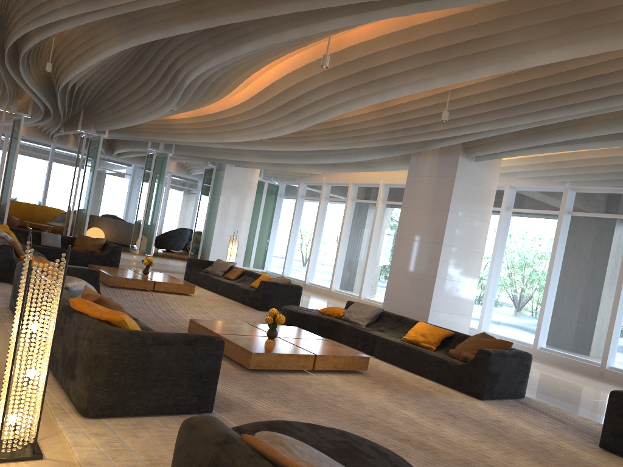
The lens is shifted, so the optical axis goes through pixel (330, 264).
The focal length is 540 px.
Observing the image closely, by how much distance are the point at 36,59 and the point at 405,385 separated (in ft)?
30.2

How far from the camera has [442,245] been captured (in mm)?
9899

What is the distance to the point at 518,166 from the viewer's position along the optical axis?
37.3 ft

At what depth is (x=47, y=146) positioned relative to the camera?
69.3ft

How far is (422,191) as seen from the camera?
10.5 meters

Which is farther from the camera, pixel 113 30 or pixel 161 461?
pixel 113 30

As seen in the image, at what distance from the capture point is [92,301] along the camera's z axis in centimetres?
436

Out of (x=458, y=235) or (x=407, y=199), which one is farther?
(x=407, y=199)

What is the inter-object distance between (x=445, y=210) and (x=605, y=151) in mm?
2868

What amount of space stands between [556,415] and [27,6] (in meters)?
8.20

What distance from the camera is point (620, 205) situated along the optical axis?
398 inches

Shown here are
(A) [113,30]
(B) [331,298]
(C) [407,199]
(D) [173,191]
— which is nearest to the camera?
(A) [113,30]

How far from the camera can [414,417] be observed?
4942 millimetres

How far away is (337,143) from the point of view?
1117 centimetres

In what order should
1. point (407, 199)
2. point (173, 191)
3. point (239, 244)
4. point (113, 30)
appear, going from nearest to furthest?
point (113, 30)
point (407, 199)
point (239, 244)
point (173, 191)

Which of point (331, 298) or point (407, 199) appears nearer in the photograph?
point (407, 199)

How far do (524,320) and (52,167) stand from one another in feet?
61.5

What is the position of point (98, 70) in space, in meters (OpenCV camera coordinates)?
(-4.23, -3.55, 9.87)

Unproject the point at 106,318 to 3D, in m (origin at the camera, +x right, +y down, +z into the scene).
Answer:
(-1.56, 0.38, 3.77)

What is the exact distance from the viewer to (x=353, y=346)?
798 cm

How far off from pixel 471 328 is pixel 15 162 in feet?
40.5

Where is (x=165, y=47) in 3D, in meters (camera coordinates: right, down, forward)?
(-2.54, -3.34, 8.30)

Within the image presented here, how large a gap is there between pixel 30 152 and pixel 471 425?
2116 cm
